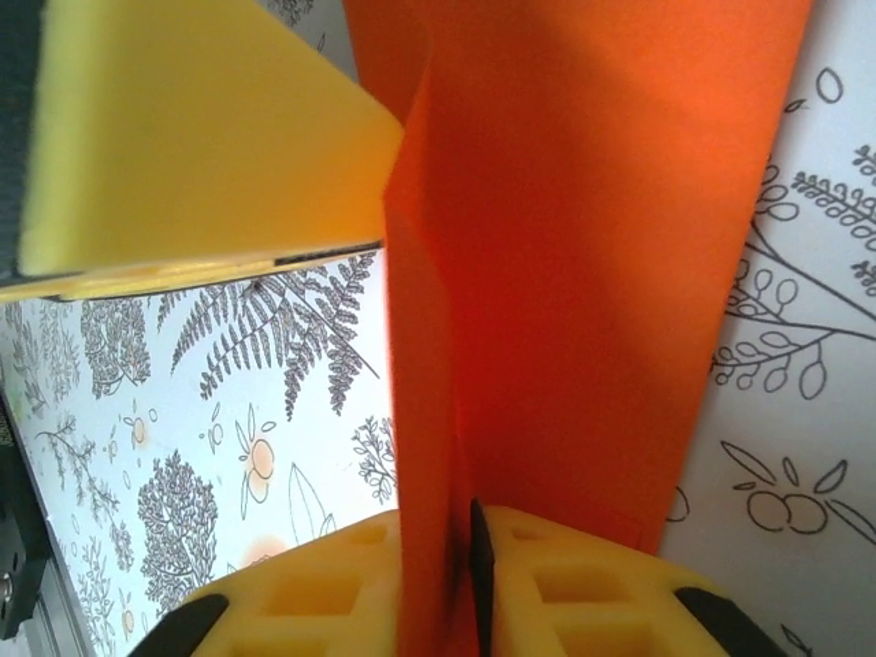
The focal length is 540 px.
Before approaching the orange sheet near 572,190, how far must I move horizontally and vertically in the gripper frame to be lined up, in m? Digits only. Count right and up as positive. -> 0.019, 0.056
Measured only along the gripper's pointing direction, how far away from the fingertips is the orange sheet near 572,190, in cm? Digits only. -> 1.6
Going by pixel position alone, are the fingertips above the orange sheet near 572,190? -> no
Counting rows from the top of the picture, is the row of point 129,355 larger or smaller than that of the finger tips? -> smaller
